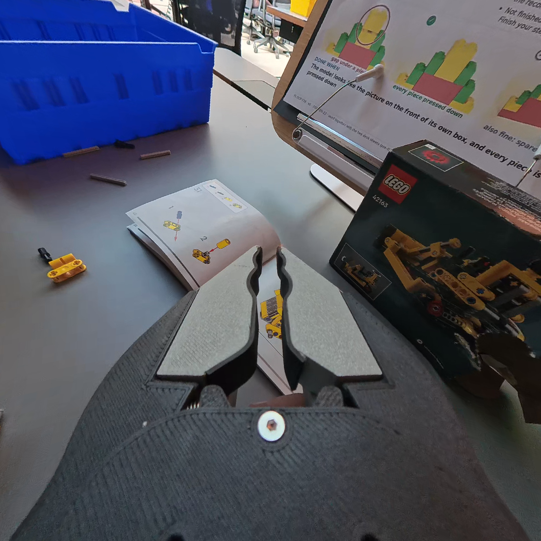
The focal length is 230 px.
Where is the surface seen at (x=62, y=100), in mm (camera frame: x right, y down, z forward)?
(-217, -177, 236)

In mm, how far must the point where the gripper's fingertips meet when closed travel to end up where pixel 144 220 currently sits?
123

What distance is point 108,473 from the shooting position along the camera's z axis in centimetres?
4.3

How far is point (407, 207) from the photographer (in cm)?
15.4

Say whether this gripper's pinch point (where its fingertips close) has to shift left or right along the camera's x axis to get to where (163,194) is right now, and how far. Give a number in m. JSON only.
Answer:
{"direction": "left", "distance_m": 0.124}

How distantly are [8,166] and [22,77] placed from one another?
0.097 meters

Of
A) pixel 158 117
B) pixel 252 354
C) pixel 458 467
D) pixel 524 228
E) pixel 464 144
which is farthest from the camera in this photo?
pixel 158 117

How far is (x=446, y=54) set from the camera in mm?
190

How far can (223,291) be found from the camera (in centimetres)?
9.6

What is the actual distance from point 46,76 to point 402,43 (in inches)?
13.15

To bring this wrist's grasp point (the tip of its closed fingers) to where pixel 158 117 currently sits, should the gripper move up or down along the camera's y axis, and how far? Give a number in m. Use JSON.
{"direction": "up", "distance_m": 0.200}

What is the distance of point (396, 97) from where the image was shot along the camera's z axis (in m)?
0.213

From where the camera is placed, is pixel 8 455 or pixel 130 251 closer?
pixel 8 455

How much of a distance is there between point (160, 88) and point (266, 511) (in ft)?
1.317

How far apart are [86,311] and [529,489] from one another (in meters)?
0.334

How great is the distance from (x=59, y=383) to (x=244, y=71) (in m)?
0.766

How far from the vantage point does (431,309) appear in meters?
0.172

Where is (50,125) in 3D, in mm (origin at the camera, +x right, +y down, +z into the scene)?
(-237, -156, 244)

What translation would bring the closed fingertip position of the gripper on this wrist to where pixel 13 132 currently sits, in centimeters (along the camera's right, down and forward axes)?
(-25.8, -12.4, 7.6)

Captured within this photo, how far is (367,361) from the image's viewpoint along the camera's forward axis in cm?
6.8

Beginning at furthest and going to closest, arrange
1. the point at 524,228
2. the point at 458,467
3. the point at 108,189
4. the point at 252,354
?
the point at 108,189 > the point at 524,228 > the point at 252,354 > the point at 458,467

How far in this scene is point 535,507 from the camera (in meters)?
0.146

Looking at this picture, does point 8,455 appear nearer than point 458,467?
No

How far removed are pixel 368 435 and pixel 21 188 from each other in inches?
13.88

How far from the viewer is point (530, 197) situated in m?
0.131

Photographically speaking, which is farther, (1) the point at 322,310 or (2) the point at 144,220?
(2) the point at 144,220

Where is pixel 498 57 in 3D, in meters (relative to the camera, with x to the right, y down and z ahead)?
(0.175, -0.163, 0.174)
